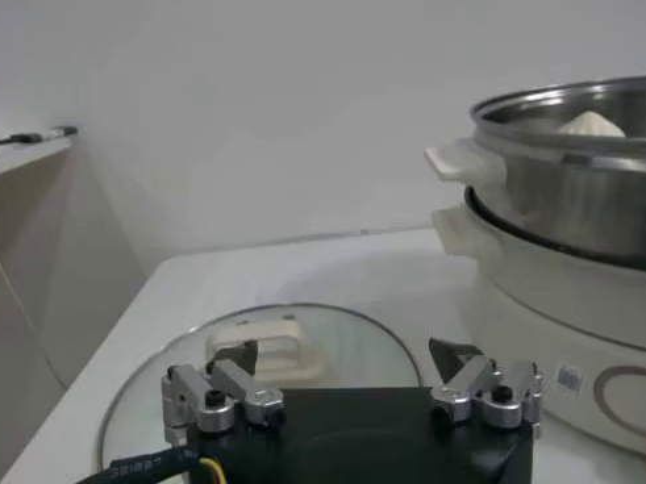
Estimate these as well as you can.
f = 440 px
**Guess how far the spot at pixel (75, 326) is from the lens.**
0.785 m

**If I drew a straight line from the spot at pixel (595, 113) to the spot at pixel (54, 255), how long would it be?**
0.800 m

**Tell me which of the spot at pixel (595, 113) and the spot at pixel (453, 96) is more distant from the lens.**
the spot at pixel (453, 96)

**When you look at this picture and think about how far things are from the camera, which would you say is nearer, the spot at pixel (549, 236) or the spot at pixel (66, 141)?**
the spot at pixel (549, 236)

**distance from camera to the spot at pixel (54, 255)?**
0.727 m

**how far away is the spot at pixel (248, 217) from the camera in this shot**
0.702 m

**Estimate the true distance between the spot at pixel (549, 236) and the spot at pixel (248, 217).**
0.501 m

